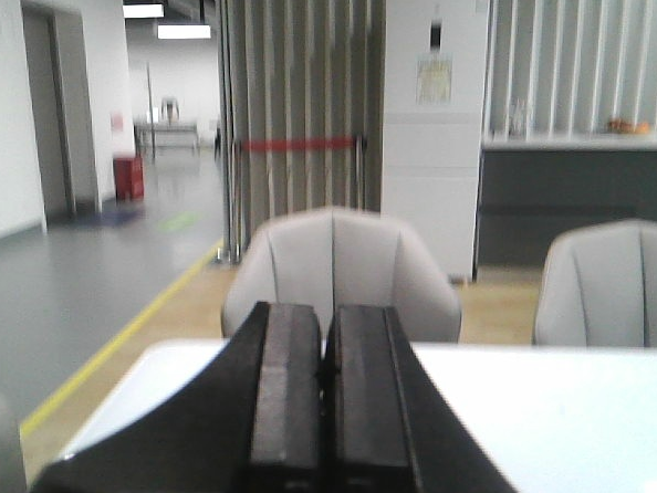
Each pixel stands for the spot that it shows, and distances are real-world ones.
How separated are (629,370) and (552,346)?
0.156m

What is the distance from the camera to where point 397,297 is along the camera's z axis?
116.0cm

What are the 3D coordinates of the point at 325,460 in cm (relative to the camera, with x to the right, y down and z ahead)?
(0.0, 3.1, 7.9)

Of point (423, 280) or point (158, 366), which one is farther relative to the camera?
point (423, 280)

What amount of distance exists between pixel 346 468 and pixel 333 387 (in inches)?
0.73

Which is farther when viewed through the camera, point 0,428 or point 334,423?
point 0,428

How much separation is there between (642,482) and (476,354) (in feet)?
1.043

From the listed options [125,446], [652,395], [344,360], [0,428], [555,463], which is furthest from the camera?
[652,395]

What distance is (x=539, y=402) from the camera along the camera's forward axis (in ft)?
2.514

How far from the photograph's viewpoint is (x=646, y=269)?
1.083 m

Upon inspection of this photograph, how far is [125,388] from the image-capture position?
2.578 ft

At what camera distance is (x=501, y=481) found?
0.071 meters

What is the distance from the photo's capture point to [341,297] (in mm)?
1205

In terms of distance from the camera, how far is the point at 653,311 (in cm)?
107.5

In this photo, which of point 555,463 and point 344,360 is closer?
point 344,360

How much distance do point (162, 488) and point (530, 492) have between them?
2.079ft

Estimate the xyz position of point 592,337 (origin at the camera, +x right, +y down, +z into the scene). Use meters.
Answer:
(0.508, 0.175, 1.062)

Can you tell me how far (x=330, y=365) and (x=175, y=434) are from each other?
0.033 metres

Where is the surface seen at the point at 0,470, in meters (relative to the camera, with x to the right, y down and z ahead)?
(-0.410, 0.279, 0.694)

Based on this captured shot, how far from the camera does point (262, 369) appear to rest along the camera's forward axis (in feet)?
0.293

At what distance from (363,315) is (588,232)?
3.759 ft

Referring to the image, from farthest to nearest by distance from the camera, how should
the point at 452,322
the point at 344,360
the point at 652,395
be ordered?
the point at 452,322
the point at 652,395
the point at 344,360

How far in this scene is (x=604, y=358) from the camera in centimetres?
88.6
